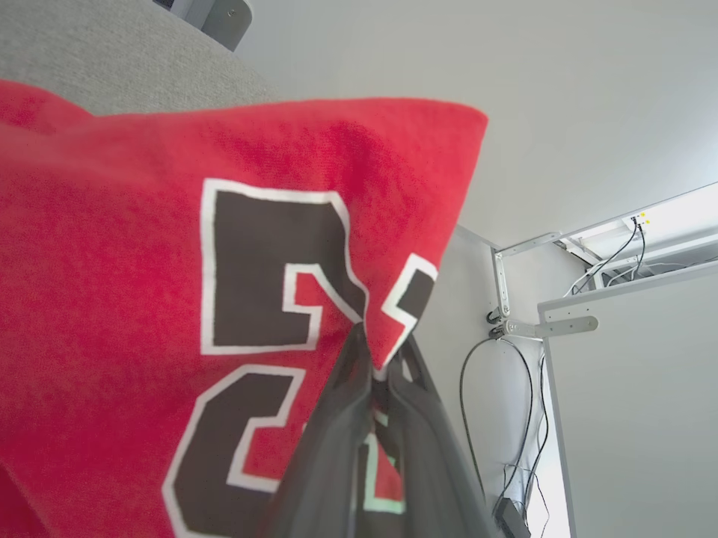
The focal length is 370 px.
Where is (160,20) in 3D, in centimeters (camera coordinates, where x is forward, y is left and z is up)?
(24.9, 13.5, 16.9)

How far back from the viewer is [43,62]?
0.613 ft

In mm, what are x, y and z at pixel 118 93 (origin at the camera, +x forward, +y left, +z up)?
(210, 136, 99)

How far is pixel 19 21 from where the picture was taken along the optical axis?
0.605ft

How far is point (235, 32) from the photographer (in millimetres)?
432

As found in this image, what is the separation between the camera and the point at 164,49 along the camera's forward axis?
0.795 ft

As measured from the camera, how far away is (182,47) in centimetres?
25.4

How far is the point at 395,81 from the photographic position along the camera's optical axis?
0.527 m

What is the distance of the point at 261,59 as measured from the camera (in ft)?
1.657

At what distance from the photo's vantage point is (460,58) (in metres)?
0.487

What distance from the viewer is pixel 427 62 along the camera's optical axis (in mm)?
493

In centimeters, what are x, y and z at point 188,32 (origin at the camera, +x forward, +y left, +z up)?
(26.5, 12.2, 17.0)

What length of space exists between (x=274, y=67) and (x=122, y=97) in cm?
35.8
